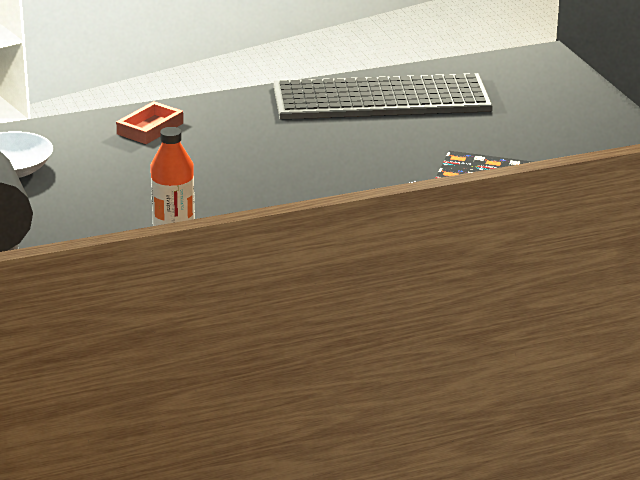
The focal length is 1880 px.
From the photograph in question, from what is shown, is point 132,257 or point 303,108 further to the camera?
point 303,108

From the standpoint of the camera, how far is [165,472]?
7.299ft

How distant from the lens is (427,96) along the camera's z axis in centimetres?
316.8

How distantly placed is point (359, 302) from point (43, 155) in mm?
922

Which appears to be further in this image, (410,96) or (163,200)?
(410,96)

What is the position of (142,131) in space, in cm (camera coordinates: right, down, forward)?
(-28.6, -17.5, 303.3)

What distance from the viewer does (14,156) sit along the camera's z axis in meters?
2.989

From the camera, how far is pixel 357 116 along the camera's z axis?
3.135m

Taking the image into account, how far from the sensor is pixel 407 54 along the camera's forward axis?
5.564 meters

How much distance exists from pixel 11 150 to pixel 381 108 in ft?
2.017

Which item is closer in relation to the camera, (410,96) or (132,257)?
(132,257)

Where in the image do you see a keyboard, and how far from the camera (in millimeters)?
(381, 96), 3167 millimeters

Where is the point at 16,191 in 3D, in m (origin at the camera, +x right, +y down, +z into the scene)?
(-0.402, -0.064, 2.492)

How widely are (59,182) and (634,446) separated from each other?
3.280 feet

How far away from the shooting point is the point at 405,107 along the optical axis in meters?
3.137

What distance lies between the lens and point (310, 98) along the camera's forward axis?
10.360 ft

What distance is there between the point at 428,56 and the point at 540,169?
3373mm

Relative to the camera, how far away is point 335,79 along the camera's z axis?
3225 millimetres
